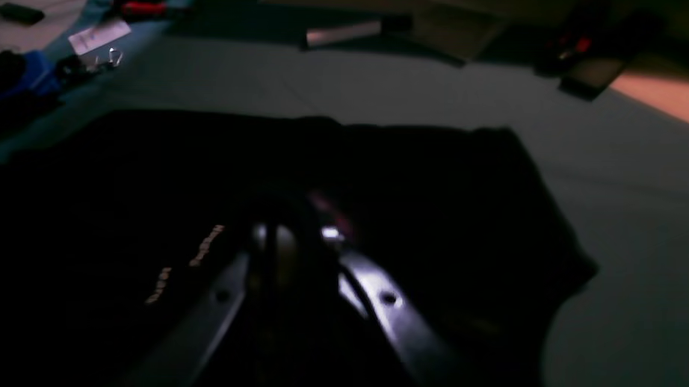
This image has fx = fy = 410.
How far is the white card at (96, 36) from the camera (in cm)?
61.2
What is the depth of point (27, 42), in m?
0.639
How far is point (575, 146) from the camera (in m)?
0.389
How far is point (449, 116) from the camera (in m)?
0.432
